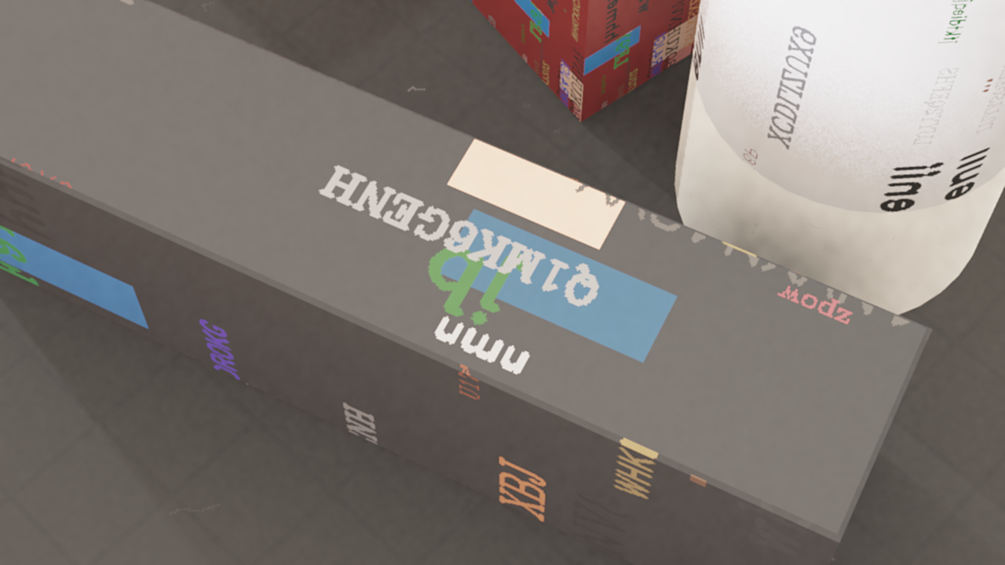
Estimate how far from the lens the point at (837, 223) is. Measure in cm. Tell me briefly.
Its depth is about 30.2 centimeters.
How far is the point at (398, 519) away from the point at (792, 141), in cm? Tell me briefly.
Around 9.5 centimeters, point to point.
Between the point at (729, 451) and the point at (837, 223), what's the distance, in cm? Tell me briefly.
~5.4 centimeters
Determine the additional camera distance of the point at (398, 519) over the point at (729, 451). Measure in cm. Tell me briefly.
Close to 4.6 centimeters.
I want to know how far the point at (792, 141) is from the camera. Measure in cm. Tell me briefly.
Maybe 28.8 centimeters.
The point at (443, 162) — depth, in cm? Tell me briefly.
29.3 centimeters.
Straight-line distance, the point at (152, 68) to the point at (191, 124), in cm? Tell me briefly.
The distance is about 1.4 centimeters.
